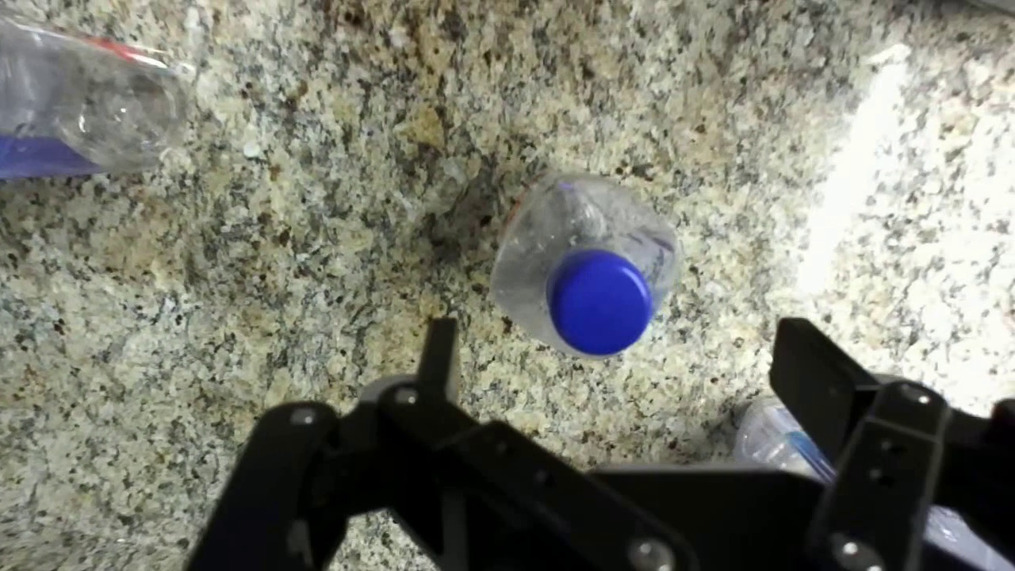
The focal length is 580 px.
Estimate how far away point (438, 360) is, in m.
0.132
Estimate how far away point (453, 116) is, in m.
0.330
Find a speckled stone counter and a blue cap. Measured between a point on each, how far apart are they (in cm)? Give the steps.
Speckled stone counter: pixel (334, 238), depth ≈ 34.7 cm
Blue cap: pixel (601, 302), depth ≈ 16.7 cm
Offset across the image ≈ 13.6 cm
Depth offset = 34.7 − 16.7 = 18.0 cm
Straight-line distance = √(offset across the image² + depth offset²) = √(13.6² + 18.0²) = 22.6 cm
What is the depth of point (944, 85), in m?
0.322
